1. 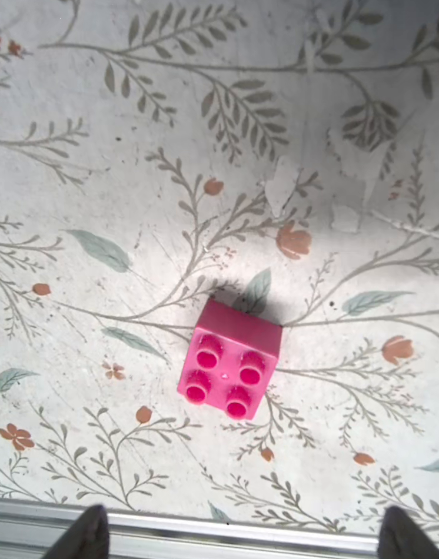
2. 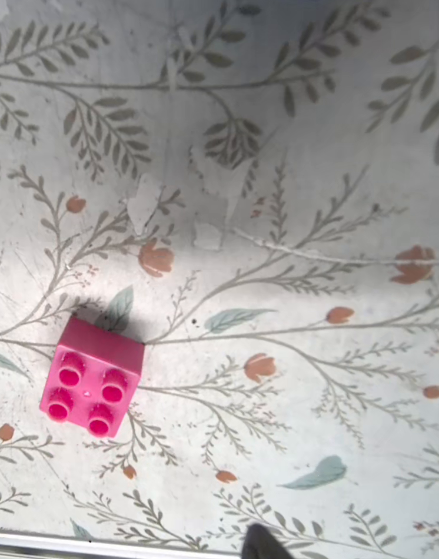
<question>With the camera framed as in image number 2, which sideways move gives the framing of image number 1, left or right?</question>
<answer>left</answer>
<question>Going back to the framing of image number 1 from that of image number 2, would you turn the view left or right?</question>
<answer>left</answer>
